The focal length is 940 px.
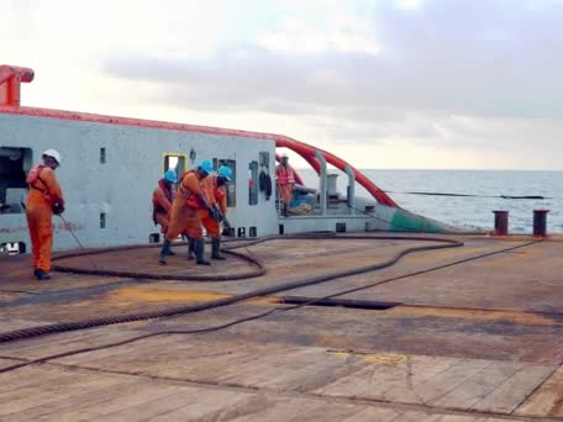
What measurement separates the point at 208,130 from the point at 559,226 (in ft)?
117

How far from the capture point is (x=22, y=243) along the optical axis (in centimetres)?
1583

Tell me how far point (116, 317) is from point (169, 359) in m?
1.91

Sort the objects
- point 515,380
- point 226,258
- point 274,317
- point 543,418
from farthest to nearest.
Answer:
point 226,258
point 274,317
point 515,380
point 543,418

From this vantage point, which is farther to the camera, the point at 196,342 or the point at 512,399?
the point at 196,342

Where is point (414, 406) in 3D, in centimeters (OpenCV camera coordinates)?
(77, 113, 548)

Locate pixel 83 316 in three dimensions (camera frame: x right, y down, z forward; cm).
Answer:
(-191, 102, 904)

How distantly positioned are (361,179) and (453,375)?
66.5ft

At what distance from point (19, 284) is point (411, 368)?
6.40 metres

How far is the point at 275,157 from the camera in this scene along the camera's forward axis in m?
25.1

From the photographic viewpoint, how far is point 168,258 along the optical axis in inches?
575

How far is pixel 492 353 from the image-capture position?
724 cm

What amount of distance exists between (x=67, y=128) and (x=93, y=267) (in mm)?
4455

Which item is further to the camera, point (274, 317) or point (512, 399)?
point (274, 317)

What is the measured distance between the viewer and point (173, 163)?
66.8 feet

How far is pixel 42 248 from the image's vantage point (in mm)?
11886

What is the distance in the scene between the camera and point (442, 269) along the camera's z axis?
45.5 feet

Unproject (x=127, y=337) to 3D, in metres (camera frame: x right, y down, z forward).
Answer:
(-1.27, 1.05, 7.76)

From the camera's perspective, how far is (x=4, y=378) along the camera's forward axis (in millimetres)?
6134

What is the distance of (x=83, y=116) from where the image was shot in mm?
17083

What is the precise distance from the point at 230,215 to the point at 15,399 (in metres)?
16.0

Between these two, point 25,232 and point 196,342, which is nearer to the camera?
point 196,342

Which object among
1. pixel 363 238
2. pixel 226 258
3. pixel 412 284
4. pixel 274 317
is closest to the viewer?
pixel 274 317
